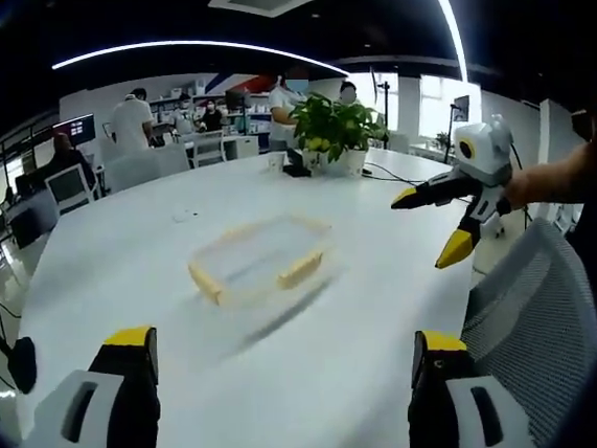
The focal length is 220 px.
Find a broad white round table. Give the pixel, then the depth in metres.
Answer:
[301, 379], 0.176 metres

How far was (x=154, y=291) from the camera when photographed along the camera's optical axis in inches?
10.55

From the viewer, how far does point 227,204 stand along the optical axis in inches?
22.42

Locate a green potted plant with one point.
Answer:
(338,128)

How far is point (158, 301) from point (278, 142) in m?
1.62

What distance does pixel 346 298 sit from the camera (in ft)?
0.92

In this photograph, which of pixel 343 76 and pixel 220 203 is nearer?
pixel 220 203

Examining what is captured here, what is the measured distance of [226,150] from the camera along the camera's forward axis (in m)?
3.46

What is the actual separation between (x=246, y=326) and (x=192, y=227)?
0.30 metres

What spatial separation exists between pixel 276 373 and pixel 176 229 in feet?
1.27

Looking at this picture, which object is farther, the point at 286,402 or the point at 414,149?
the point at 414,149

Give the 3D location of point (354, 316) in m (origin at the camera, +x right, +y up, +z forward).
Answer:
(0.071, -0.113, 0.251)

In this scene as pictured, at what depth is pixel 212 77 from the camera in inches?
194.74

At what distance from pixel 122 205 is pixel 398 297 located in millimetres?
842

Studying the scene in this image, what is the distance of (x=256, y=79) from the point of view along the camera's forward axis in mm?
5400

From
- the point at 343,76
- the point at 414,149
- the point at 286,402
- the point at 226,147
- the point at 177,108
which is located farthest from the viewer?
the point at 343,76

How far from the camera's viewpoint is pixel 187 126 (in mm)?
4289

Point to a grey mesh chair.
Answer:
[536, 306]

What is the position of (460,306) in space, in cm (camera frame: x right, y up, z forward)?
(24.2, -11.8, 24.6)

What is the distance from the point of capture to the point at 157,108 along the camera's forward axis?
4.28 m
